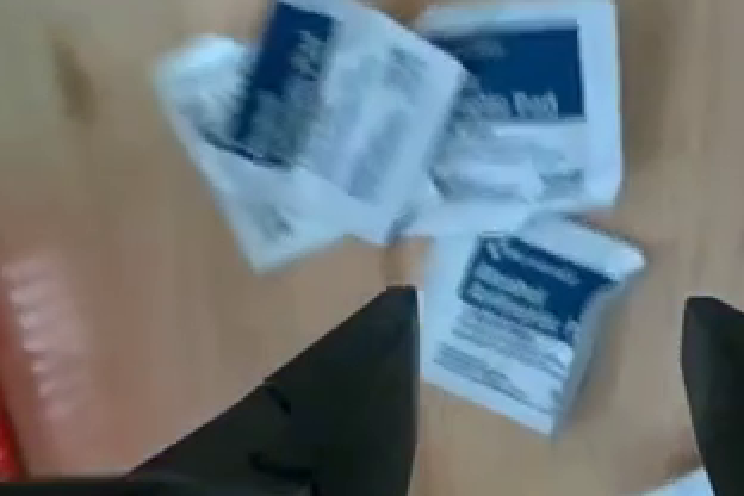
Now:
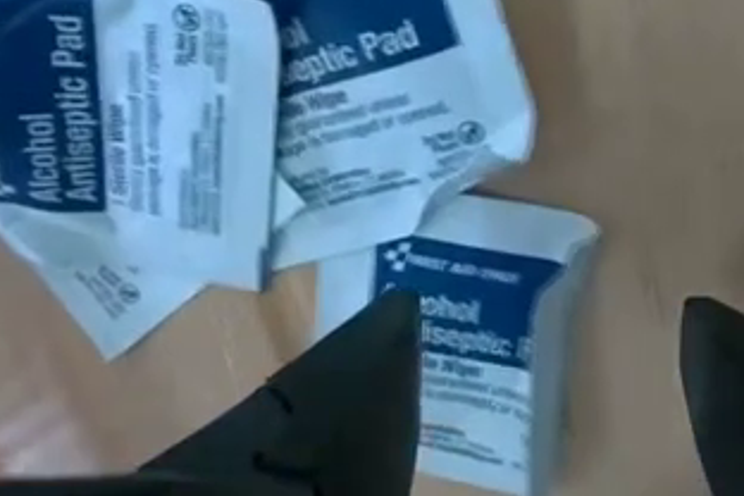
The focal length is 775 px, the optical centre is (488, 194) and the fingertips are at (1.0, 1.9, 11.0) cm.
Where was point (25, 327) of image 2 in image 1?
[194, 235]
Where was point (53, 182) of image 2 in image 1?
[262, 142]
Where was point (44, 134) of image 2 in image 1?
[269, 110]
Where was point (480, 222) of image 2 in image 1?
[562, 239]
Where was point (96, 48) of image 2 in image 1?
[325, 63]
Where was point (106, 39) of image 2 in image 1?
[335, 58]
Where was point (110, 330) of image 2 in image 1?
[263, 250]
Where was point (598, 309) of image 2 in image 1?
[628, 316]
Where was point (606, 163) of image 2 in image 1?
[663, 219]
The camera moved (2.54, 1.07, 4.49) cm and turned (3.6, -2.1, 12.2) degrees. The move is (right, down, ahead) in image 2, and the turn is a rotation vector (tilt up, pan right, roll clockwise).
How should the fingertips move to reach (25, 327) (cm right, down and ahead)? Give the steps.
In image 1: (194, 235)
Lens distortion: small
Corrected for the turn = (194, 235) rotated by (-3.6, 2.1, -12.2) degrees = (244, 341)
Shift in x = 244 − 25 = 219 px
Pixels from centre = 244 − 488 = -244 px
Depth = (focal length × move right − pixels from centre × move ahead) / shift = (775 × 2.54 − (-244) × 4.49) / 219 = (1968.5 − (-1095.56)) / 219 = 3064.06 / 219 = 14.0 cm
Right of the camera = (x − centre x) × depth / focal length = (25 − 488) × 14.0 / 775 = -8.4 cm
Down from the camera = (y − centre y) × depth / focal length = (327 − 194) × 14.0 / 775 = 2.4 cm
Offset = (right, down, depth) − fingertips = (-8.4, 2.4, 14.0) − (1.0, 1.9, 11.0) = (-9.4, 0.5, 3.0) cm
Would the fingertips close on that exact spot? no
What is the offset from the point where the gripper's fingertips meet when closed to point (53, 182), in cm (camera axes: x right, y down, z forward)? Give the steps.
In image 1: (262, 142)
Lens distortion: small
Corrected for the turn = (262, 142) rotated by (-3.6, 2.1, -12.2) degrees = (292, 236)
Shift in x = 292 − 53 = 239 px
Pixels from centre = 292 − 488 = -196 px
Depth = (focal length × move right − pixels from centre × move ahead) / shift = (775 × 2.54 − (-196) × 4.49) / 239 = (1968.5 − (-880.04)) / 239 = 2848.54 / 239 = 11.9 cm
Right of the camera = (x − centre x) × depth / focal length = (53 − 488) × 11.9 / 775 = -6.7 cm
Down from the camera = (y − centre y) × depth / focal length = (182 − 194) × 11.9 / 775 = -0.2 cm
Offset = (right, down, depth) − fingertips = (-6.7, -0.2, 11.9) − (1.0, 1.9, 11.0) = (-7.7, -2.1, 0.9) cm
Would the fingertips close on that exact spot? no
